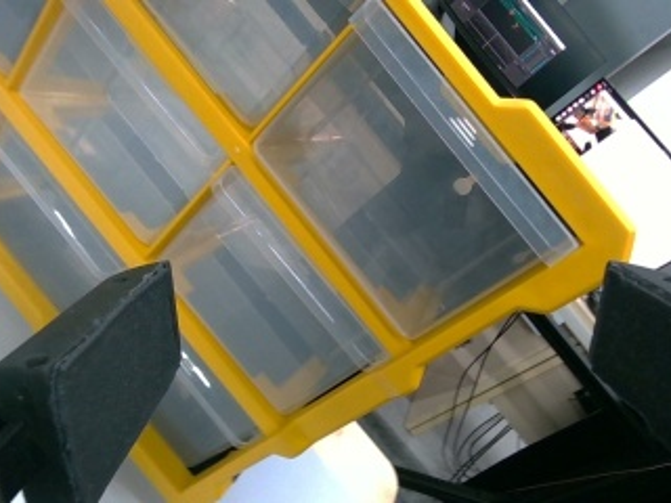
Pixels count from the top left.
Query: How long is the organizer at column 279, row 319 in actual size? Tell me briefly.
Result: The object referred to as the organizer at column 279, row 319 is roughly 4.4in long.
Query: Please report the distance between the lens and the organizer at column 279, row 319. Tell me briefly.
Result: From the lens, the organizer at column 279, row 319 is about 9.3in away.
